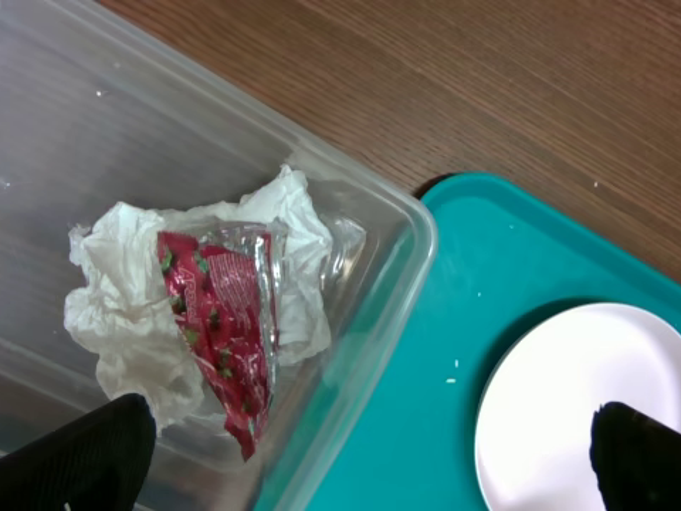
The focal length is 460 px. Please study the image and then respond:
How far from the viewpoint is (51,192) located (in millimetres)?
286

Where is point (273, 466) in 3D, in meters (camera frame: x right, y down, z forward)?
(-0.043, 0.137, 0.302)

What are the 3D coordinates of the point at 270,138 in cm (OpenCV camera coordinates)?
(-4.4, -7.4, 29.7)

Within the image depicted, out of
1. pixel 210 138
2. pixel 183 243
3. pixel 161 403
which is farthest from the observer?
pixel 210 138

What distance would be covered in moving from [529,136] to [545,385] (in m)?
0.179

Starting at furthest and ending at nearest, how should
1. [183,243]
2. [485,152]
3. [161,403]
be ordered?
1. [485,152]
2. [161,403]
3. [183,243]

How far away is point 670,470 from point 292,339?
22.1 centimetres

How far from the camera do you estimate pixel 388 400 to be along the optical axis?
312 millimetres

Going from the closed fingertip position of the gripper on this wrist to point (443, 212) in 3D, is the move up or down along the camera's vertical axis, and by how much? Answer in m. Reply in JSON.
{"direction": "up", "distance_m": 0.064}

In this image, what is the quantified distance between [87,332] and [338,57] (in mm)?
222

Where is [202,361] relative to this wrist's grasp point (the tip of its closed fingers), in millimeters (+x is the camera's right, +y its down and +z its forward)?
(-81, 23, 160)

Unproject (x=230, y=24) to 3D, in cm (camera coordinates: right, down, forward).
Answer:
(-6.9, -14.6, 29.6)

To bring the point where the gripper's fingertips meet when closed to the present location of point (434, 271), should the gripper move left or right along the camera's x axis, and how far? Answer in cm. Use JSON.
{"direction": "right", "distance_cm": 5.9}

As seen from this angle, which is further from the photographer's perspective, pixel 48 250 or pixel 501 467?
pixel 501 467

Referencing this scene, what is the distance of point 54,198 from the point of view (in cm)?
28.6

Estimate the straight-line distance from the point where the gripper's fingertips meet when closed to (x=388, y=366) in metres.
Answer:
0.222

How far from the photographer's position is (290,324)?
0.269 meters

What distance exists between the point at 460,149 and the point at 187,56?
18.7cm

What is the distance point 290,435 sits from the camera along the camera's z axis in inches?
11.84

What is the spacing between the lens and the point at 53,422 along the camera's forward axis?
0.291 metres

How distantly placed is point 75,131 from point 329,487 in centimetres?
27.6

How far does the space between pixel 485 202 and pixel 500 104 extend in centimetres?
7.1

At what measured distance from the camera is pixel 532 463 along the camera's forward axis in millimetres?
323

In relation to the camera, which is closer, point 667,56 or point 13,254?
point 13,254

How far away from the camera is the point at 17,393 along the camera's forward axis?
288 mm

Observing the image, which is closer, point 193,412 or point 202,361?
point 202,361

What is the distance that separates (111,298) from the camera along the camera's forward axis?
0.825 ft
